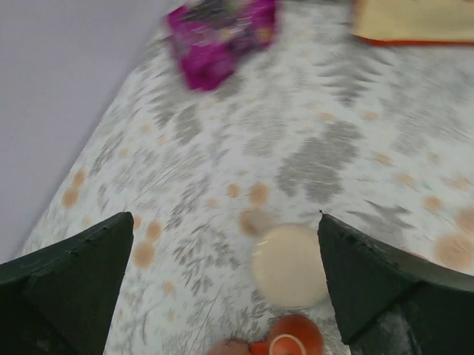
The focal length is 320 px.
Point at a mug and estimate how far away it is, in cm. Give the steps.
Pixel: (286, 265)
Edge pixels: (281, 224), (293, 308)
Apparent size = sqrt((293 - 281)^2 + (308 - 224)^2) = 85 px
Physical size: about 7.1 cm
Depth = focal length * physical size / apparent size = 320 * 7.1 / 85 = 26.7 cm
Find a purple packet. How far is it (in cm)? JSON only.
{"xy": [221, 29], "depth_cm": 46.0}
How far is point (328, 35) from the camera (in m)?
0.475
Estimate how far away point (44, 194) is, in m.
0.591
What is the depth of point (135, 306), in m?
0.470
